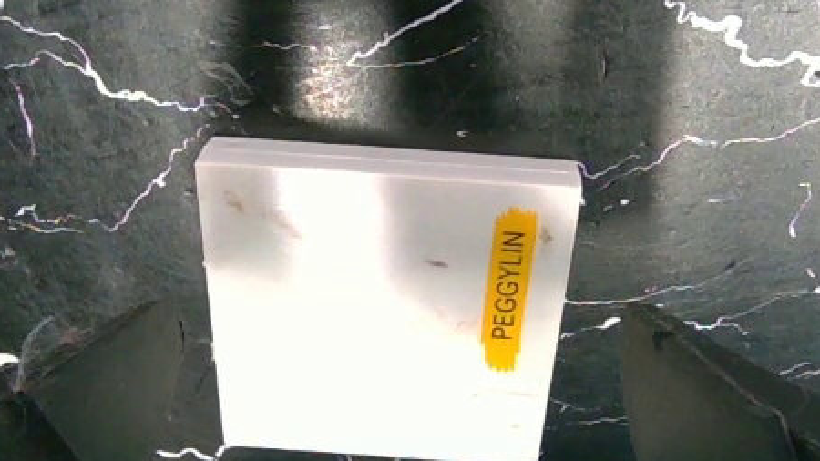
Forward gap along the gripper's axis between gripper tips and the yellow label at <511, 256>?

Approx. 1.6 centimeters

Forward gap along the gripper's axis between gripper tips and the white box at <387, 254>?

Approx. 1.7 centimeters

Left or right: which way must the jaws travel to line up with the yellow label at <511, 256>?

Right

